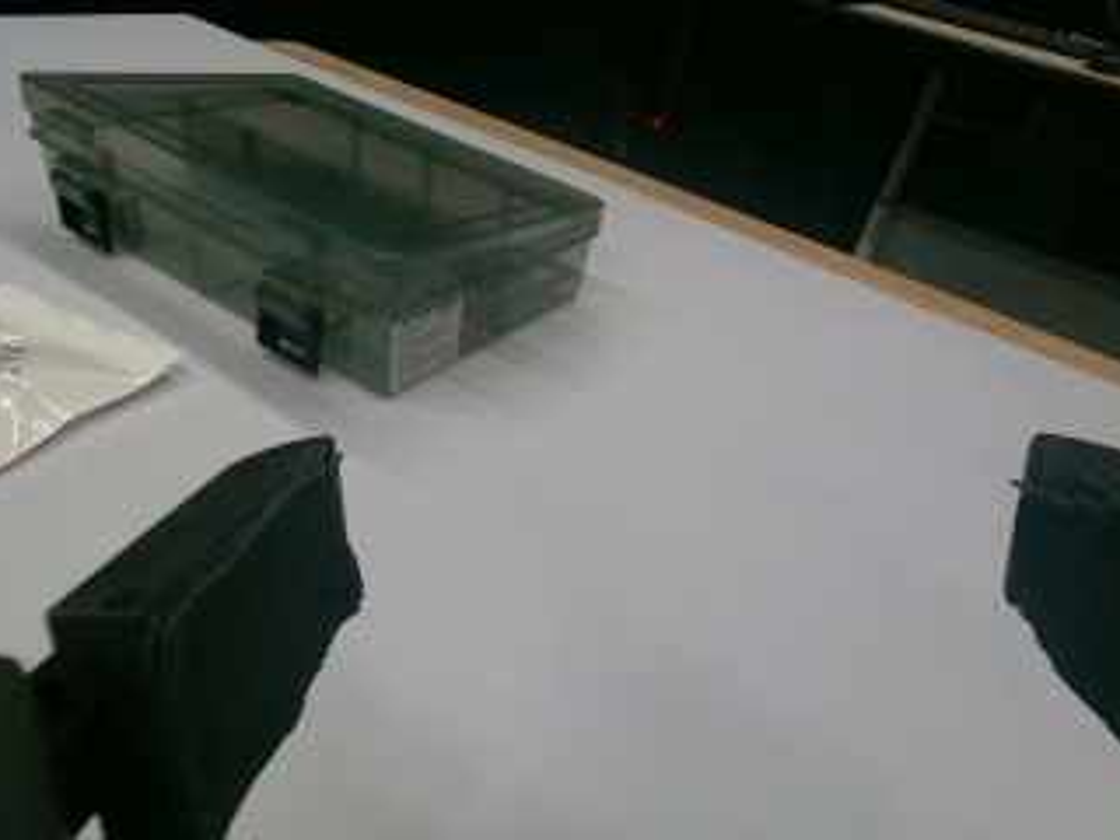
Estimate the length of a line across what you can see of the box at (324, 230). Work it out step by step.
Actual size ≈ 21.4 cm
Edge pixels: (30, 111), (536, 317)
Apparent size = √((536 - 30)² + (317 - 111)²) = 546 px
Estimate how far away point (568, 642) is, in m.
0.198
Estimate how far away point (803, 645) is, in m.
0.214
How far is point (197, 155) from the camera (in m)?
0.268
